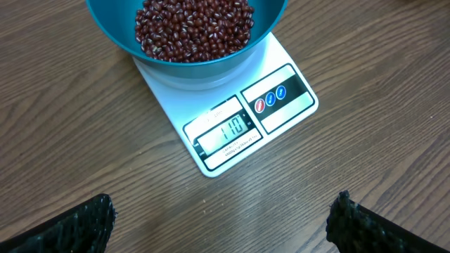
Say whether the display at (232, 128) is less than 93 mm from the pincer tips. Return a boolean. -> false
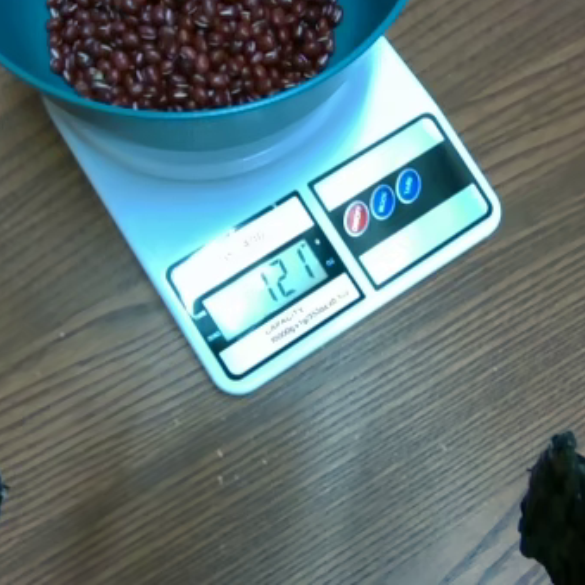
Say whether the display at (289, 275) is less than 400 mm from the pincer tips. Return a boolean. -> true
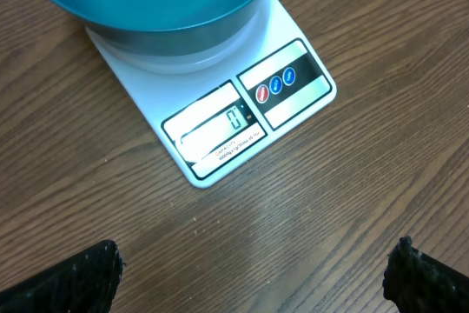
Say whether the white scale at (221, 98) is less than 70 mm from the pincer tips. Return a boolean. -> false
